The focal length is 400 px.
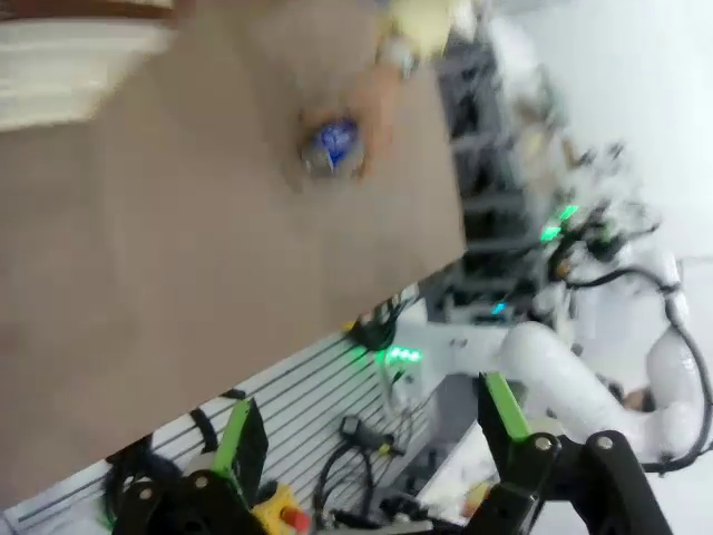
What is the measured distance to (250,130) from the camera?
0.534m

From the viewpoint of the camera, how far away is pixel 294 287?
610 mm

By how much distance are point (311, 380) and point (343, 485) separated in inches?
10.44

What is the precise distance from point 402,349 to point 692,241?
3204 mm

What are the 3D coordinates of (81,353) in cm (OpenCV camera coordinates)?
(-26.6, 7.7, 33.5)

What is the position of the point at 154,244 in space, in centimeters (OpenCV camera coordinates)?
(-21.7, -3.5, 41.1)

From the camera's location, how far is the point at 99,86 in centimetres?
27.0

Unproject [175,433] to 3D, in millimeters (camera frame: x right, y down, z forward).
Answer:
(-266, 238, 544)

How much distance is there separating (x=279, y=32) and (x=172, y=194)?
0.354 metres

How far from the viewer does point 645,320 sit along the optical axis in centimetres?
263.8

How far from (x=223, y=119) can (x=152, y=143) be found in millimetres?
119

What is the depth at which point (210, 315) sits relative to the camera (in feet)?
1.560

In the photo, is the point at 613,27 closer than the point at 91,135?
No

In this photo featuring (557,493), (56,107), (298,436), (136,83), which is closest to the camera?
(557,493)

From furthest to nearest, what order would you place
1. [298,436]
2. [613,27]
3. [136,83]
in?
1. [613,27]
2. [298,436]
3. [136,83]

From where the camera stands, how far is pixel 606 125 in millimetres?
2688

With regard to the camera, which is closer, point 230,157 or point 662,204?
point 230,157

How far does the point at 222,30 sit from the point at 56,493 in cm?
66.4

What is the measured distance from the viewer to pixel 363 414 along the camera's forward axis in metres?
0.851

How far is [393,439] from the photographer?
91.5 cm

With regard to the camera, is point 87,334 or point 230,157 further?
point 230,157

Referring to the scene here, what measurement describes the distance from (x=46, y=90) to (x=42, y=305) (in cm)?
19.5

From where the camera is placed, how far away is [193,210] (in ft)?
1.496
